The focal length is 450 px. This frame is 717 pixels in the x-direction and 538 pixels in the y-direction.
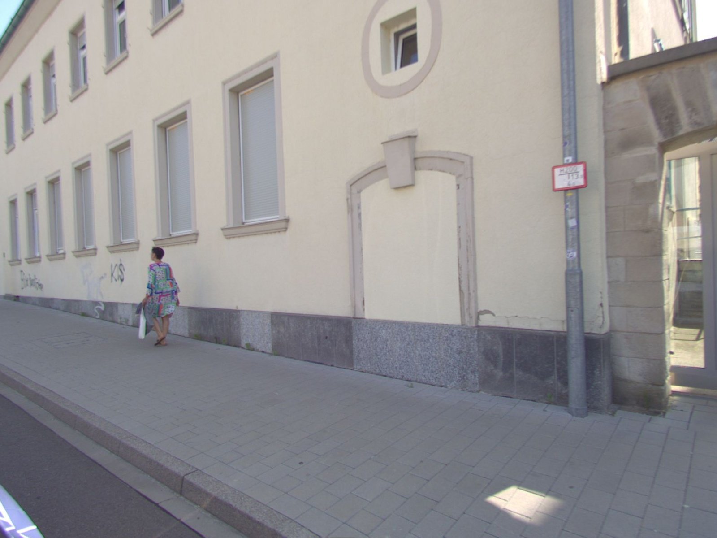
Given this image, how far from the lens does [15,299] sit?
53.6 ft

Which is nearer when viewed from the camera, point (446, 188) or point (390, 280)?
point (446, 188)

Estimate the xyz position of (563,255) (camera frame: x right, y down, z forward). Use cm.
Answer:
(177, -11, 393)

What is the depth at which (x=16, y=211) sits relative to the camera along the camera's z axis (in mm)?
16169

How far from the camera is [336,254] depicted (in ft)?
18.4

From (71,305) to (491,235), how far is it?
12077 mm

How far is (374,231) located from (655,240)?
271cm

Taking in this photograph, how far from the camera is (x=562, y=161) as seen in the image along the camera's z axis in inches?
145

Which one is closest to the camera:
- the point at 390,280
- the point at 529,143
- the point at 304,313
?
the point at 529,143

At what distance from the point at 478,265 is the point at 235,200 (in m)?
4.33

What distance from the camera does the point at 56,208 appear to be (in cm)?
1336

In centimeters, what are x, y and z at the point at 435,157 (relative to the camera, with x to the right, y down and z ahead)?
(80, -113, 468)

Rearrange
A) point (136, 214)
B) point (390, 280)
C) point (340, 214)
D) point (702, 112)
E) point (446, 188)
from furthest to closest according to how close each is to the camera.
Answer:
point (136, 214) → point (340, 214) → point (390, 280) → point (446, 188) → point (702, 112)

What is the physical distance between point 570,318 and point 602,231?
756 mm

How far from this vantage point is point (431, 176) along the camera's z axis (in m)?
4.73

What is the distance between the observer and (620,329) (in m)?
3.83

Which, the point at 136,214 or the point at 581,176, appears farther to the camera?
the point at 136,214

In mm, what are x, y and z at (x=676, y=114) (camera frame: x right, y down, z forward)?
(2464, -1166, 3543)

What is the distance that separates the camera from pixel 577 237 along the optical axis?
3692mm

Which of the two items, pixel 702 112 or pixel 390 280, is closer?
pixel 702 112

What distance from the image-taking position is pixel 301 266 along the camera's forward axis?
6.07 meters

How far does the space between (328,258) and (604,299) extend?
124 inches

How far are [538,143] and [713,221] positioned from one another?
5.46 ft
